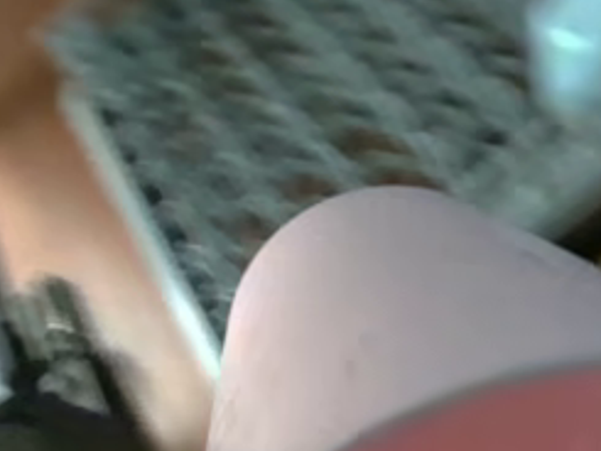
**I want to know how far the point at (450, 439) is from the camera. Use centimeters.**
11.4 centimeters.

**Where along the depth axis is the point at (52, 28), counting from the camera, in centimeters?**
79.6 centimeters.

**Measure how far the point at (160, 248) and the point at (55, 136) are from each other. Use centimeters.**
28.2 centimeters.

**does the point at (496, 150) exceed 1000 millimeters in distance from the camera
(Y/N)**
N.

